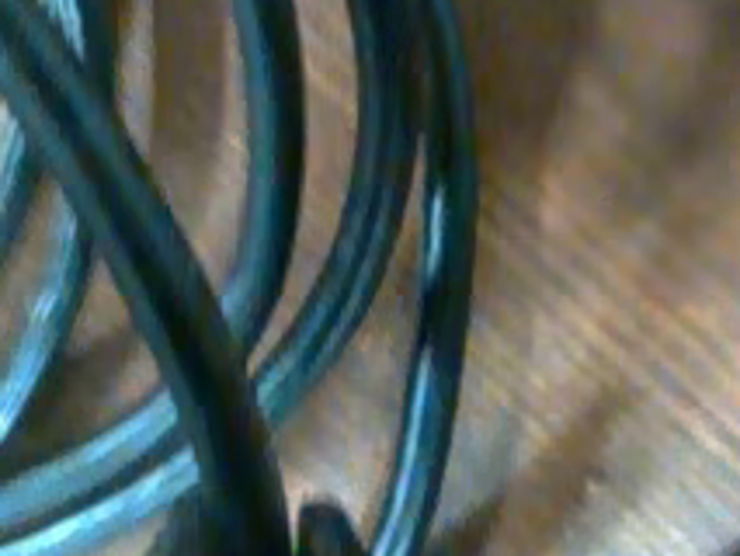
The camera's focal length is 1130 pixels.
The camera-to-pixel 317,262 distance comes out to 11.7cm.
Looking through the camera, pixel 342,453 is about 12.2cm away.
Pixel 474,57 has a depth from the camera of 11.4cm.
